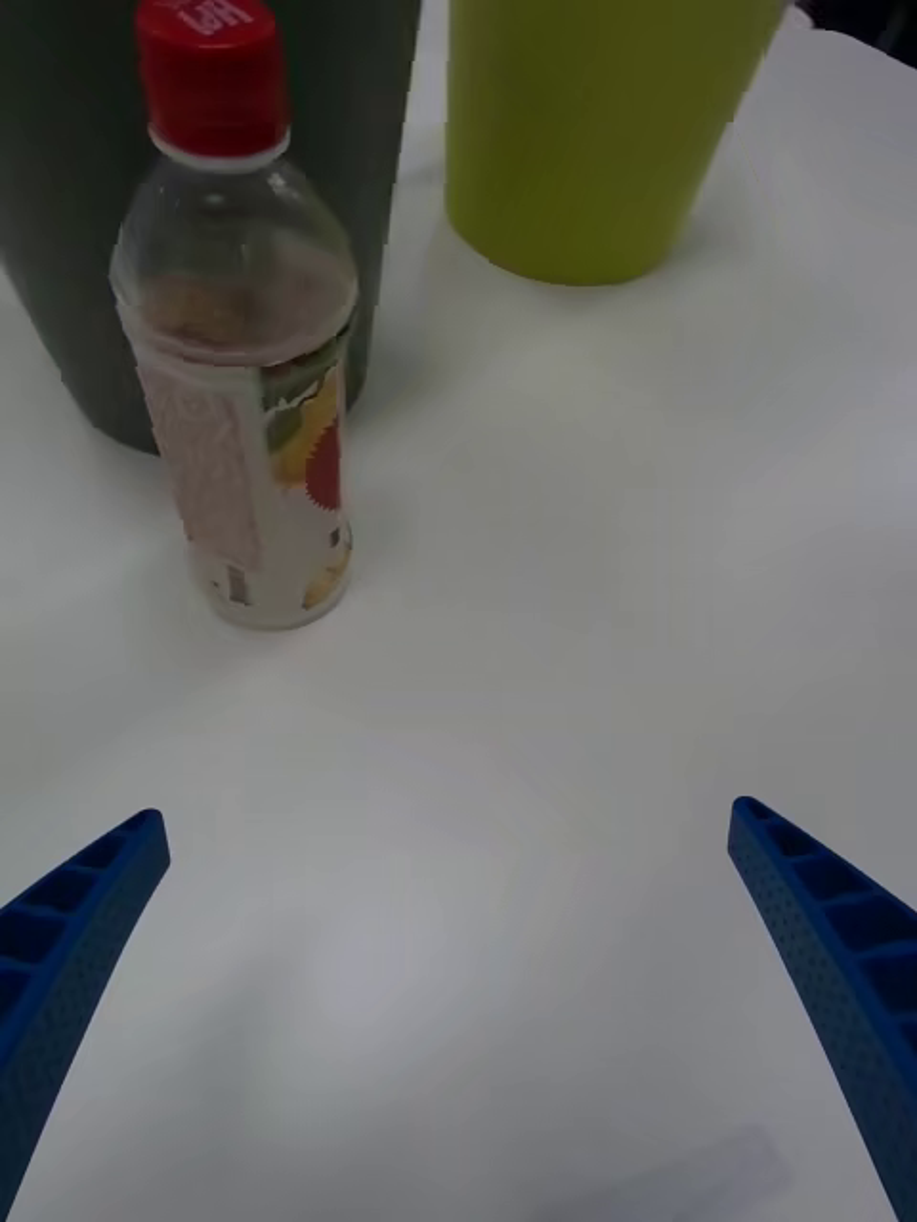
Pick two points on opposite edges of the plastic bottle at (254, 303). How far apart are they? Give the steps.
Real span ≈ 6.6 cm
Endpoints: (128, 340), (355, 274)
Apparent span = √((355 − 128)² + (340 − 274)²) = 236 px
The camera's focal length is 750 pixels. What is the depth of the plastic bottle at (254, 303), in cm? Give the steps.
Distance from the camera = focal length × real span ÷ apparent span = 750 × 6.6 ÷ 236 = 21.0 cm
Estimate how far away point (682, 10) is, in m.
0.339
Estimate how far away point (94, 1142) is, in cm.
22.8
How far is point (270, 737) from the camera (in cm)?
29.8
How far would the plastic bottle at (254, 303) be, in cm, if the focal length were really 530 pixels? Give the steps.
Distance from the camera = focal length × real span ÷ apparent span = 530 × 6.6 ÷ 236 = 14.8 cm
